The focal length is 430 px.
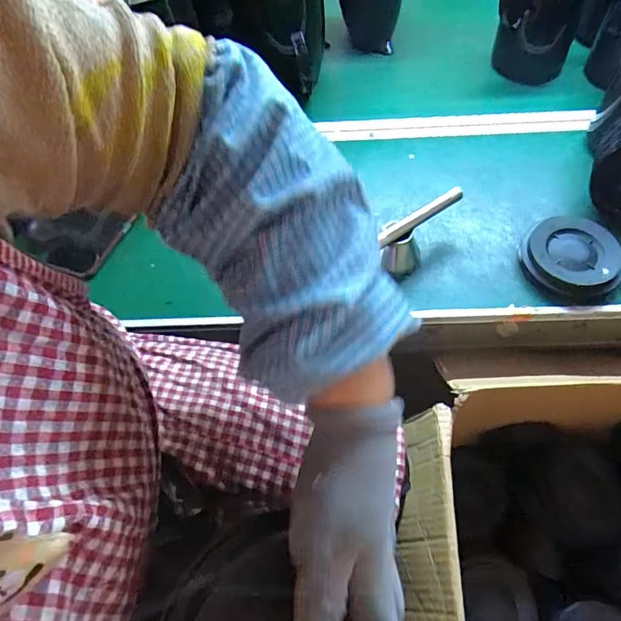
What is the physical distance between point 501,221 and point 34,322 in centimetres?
54.9

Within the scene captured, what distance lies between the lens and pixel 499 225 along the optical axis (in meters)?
0.570

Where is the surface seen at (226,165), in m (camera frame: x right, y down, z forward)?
(-0.043, -0.077, 0.232)

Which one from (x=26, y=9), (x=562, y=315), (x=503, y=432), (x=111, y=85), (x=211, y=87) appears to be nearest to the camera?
(x=26, y=9)

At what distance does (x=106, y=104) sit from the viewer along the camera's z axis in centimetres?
20.6

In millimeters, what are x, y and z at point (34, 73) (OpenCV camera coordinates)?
(-108, -94, 181)

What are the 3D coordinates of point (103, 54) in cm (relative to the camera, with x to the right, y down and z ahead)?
(-9.3, -11.7, 20.4)

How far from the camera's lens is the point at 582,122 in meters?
0.636

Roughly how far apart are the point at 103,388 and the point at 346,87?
0.774m

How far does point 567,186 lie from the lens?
584mm

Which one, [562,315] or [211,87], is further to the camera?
[562,315]

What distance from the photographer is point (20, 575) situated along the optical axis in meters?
0.175

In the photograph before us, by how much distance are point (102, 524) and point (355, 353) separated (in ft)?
0.469

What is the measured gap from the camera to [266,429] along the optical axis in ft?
1.188

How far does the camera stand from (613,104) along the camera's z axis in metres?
0.580

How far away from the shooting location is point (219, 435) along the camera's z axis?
364 mm

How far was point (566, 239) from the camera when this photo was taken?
51.7 cm

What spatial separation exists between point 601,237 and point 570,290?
0.298ft

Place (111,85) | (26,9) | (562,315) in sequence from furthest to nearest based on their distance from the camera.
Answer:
1. (562,315)
2. (111,85)
3. (26,9)

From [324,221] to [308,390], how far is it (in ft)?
0.308

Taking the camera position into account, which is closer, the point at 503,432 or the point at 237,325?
the point at 237,325

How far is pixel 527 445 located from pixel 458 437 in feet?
0.364

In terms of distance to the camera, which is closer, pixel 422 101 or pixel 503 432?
pixel 503 432
